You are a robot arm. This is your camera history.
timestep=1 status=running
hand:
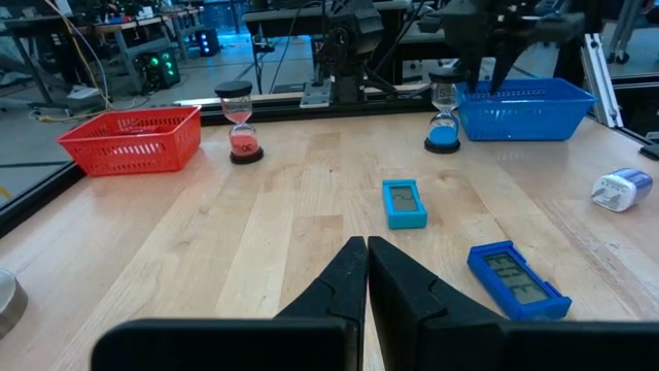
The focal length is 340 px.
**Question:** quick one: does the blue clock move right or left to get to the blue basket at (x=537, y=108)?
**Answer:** right

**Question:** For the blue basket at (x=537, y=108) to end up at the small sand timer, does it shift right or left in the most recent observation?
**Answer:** left

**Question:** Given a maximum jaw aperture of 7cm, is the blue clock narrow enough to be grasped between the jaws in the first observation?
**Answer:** yes

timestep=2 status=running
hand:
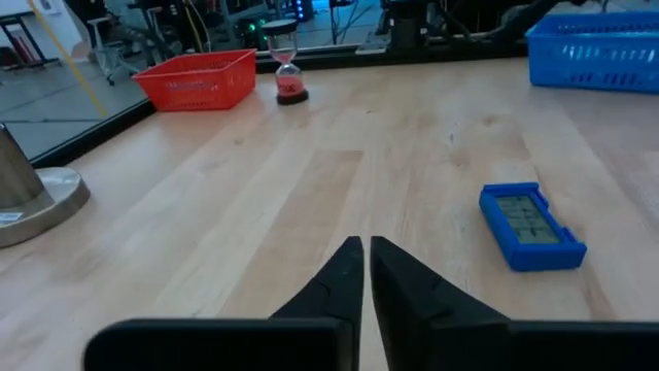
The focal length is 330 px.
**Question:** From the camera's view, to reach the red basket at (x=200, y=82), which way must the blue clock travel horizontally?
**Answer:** left

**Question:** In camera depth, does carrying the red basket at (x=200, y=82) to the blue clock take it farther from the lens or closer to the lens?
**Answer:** closer

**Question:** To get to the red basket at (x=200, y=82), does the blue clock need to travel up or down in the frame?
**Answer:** up

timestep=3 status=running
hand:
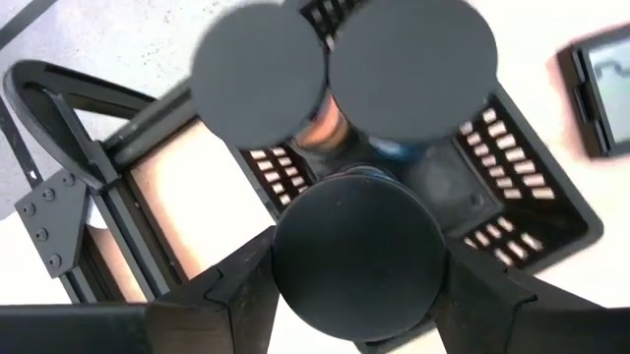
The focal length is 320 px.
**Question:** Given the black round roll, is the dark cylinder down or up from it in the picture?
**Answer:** down

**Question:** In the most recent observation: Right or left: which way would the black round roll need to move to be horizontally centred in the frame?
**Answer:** left

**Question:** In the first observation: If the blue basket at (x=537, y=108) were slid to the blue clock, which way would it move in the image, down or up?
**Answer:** down

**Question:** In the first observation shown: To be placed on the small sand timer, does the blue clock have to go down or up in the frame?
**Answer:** up

